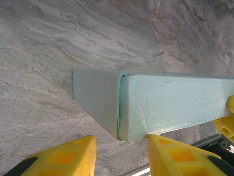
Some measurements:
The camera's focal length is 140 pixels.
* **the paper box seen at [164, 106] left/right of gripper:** Right
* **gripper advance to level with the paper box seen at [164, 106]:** 1.5 centimeters
